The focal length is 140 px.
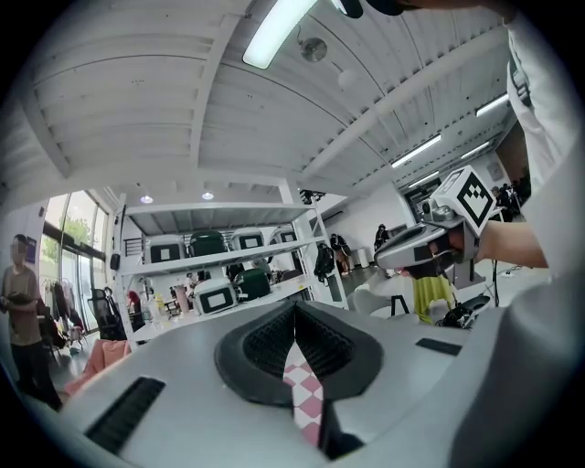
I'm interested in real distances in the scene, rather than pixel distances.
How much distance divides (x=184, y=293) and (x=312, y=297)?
1.691 meters

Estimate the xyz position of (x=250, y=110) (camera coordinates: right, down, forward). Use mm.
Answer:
(-475, -1381, 1204)

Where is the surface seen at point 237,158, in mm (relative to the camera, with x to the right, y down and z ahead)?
(-842, -1119, 1838)

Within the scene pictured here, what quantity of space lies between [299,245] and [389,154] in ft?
10.359

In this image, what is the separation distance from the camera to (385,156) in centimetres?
266.3

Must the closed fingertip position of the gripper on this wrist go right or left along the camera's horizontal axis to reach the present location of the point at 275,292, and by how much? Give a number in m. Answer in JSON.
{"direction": "left", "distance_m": 0.170}

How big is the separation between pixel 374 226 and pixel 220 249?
187.16 inches

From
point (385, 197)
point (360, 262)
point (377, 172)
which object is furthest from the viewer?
point (360, 262)

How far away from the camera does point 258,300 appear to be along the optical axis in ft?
3.348

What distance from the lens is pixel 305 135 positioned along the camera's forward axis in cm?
179.3

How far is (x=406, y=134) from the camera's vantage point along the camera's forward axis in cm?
190.2

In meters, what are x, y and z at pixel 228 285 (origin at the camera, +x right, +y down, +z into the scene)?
(-0.508, 0.412, 0.976)

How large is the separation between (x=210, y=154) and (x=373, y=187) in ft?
15.685

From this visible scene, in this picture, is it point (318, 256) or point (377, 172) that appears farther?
point (377, 172)

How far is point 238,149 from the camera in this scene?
169.2 centimetres

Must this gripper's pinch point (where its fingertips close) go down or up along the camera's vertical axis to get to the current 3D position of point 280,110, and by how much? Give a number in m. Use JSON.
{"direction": "up", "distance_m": 1.505}

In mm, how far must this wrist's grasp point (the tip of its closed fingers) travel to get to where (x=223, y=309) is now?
1076

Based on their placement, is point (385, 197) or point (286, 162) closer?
point (286, 162)

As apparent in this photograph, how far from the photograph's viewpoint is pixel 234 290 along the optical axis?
3.440ft

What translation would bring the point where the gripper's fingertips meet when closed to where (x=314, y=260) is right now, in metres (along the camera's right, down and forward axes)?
(0.323, 0.377, 1.951)

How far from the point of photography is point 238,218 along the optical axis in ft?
4.675

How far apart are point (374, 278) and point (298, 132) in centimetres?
357.0

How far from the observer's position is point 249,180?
2065 mm

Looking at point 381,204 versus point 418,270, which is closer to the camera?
point 418,270

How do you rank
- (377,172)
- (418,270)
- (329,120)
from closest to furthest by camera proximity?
(418,270) → (329,120) → (377,172)

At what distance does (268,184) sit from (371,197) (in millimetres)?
3834

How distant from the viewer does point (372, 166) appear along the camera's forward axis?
10.043 ft
